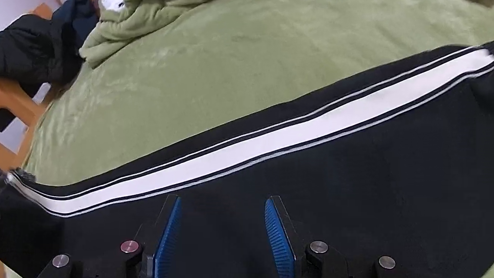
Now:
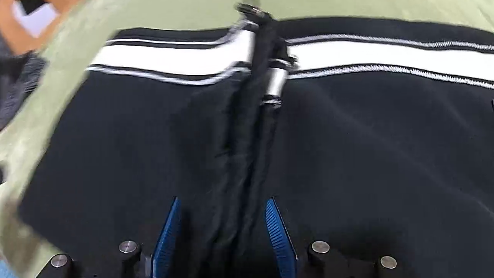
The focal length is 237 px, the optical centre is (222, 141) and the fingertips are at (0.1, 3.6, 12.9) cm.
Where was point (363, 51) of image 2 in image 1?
[254, 145]
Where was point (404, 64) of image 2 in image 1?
[286, 145]
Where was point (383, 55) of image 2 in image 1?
[270, 142]
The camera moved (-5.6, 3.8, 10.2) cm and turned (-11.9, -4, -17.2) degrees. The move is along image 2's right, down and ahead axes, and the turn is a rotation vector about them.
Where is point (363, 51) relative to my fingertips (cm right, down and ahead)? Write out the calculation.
In image 1: (254, 145)
Lens distortion: too large to triangulate
Depth by eye ≈ 15.6 cm
Right of the camera ≈ 11.4 cm
Down from the camera ≈ -7.2 cm
Offset = (right, down, depth) − fingertips = (11.4, -7.2, 15.6) − (0.1, 3.6, 12.9) = (11.3, -10.8, 2.7) cm
Between the fingers? no
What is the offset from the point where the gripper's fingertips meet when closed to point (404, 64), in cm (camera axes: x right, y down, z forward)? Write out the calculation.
In image 1: (286, 145)
Lens distortion: too large to triangulate
Depth by eye ≈ 13.8 cm
Right of the camera ≈ 14.3 cm
Down from the camera ≈ -6.1 cm
Offset = (right, down, depth) − fingertips = (14.3, -6.1, 13.8) − (0.1, 3.6, 12.9) = (14.2, -9.7, 0.9) cm
Between the fingers? no
